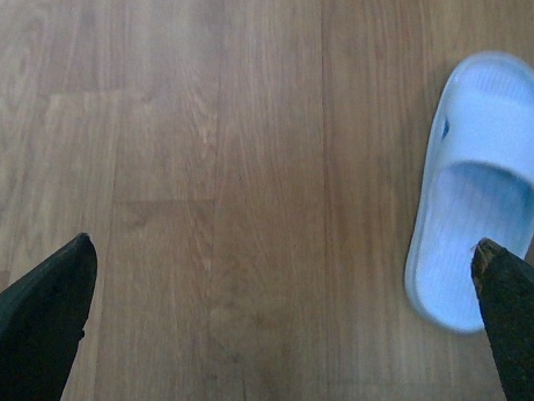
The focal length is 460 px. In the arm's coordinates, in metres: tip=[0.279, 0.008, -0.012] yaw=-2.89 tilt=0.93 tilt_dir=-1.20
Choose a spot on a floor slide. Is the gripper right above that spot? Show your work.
Floor slide: pixel (488, 182)
Spot straight below the gripper: (299, 322)
Offset right in the picture ≈ 0.164 m
Offset up in the picture ≈ 0.111 m
Picture right, in the arm's axes = (cos(yaw), sin(yaw)) = (cos(-2.89), sin(-2.89)) = (-0.969, -0.249)
Picture up, in the arm's axes = (-sin(yaw), cos(yaw)) = (0.249, -0.969)
Move = offset right * picture right + offset up * picture up = 0.164 * (-0.969, -0.249) + 0.111 * (0.249, -0.969) = (-0.131, -0.148) m
New position = tip + move = (0.279, 0.008) + (-0.131, -0.148) = (0.148, -0.140) m
Distance to move = sqrt((-0.131)^2 + (-0.148)^2) = 0.198 m
Lined up (within 0.02 m)? 0.198 >= 0.02, so no
